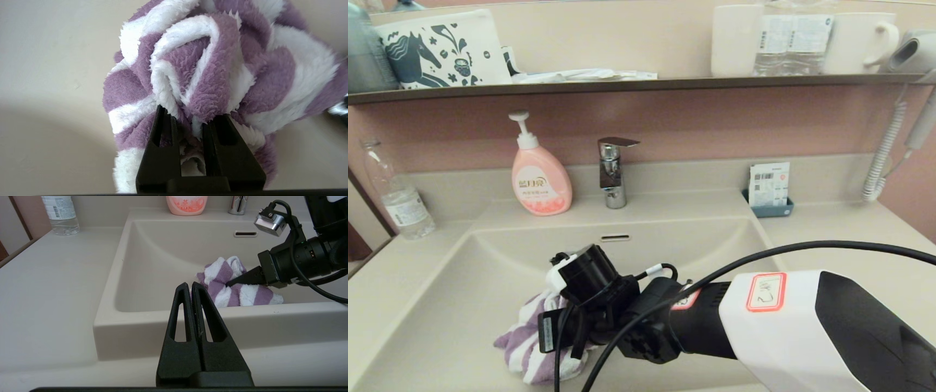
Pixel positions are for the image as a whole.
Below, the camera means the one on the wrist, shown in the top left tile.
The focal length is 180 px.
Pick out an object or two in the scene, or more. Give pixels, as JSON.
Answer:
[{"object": "basin floor", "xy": [49, 82]}, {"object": "towel", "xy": [206, 68]}]

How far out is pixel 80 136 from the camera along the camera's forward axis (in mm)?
163
